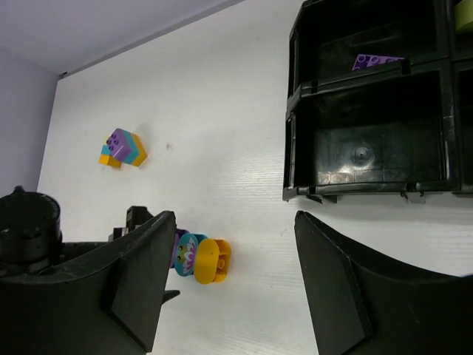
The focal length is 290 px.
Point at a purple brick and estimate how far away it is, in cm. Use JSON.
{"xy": [117, 143], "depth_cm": 52.9}
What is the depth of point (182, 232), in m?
0.46
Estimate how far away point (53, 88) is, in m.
0.88
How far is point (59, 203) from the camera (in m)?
0.70
